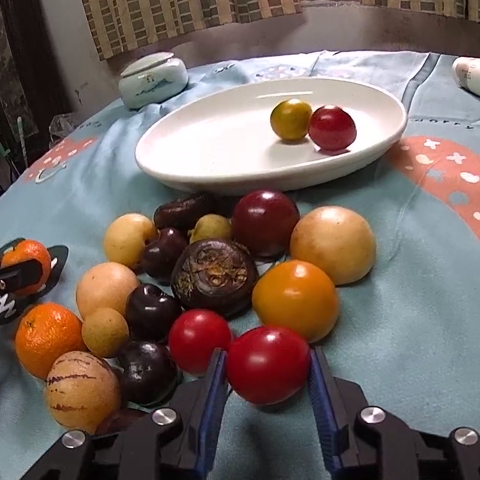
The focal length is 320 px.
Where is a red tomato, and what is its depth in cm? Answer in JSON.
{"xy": [267, 362], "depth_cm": 10.7}
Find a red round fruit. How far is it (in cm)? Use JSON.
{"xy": [198, 332], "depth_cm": 13.2}
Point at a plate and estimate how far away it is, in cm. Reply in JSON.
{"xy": [218, 142], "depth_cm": 29.8}
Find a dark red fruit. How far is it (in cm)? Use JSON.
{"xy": [264, 219], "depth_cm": 17.1}
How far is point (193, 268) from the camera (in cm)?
15.7
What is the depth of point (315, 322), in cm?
13.1
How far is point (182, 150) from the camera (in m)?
0.296
